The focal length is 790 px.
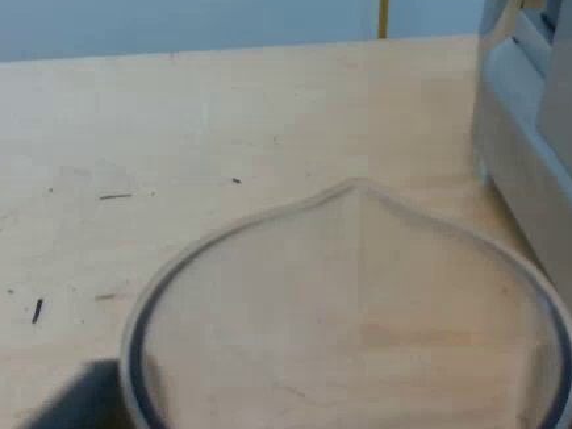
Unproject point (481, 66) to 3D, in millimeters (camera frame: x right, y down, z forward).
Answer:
(75, -57, 307)

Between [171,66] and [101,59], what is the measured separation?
41mm

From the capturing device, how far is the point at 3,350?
26.0 centimetres

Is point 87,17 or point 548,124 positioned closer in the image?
point 548,124

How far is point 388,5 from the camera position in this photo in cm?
85.6

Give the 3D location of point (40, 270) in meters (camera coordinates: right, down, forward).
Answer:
(-0.089, 0.020, 0.294)

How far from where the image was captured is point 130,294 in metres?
0.280

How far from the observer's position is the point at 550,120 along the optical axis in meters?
0.244

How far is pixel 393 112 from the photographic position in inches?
15.12

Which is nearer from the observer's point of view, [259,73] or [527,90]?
[527,90]

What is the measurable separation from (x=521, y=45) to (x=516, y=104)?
33mm

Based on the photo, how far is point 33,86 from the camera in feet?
1.390

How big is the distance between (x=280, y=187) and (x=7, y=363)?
5.11 inches

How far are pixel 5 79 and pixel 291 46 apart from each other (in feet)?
0.506

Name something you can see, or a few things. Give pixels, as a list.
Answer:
- measuring glass (351, 350)

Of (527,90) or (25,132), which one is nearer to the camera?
(527,90)

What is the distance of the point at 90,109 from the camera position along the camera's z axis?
15.73 inches

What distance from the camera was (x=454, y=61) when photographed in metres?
0.430
